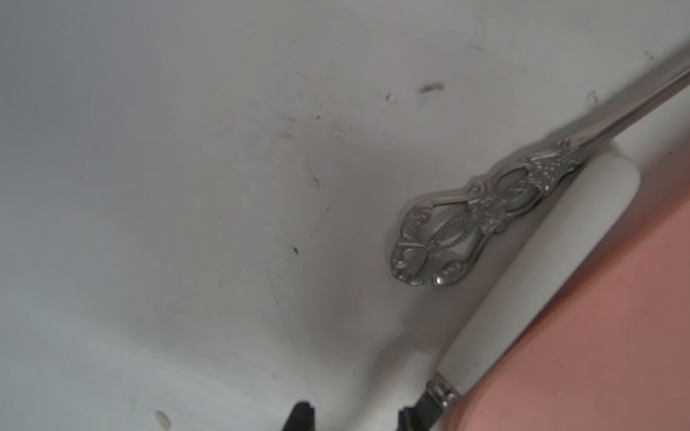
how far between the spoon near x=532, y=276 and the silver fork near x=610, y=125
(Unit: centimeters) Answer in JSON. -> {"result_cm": 5.2}
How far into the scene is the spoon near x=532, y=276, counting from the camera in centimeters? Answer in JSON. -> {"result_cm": 11.8}
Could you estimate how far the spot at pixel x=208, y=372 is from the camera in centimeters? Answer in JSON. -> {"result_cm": 12.5}
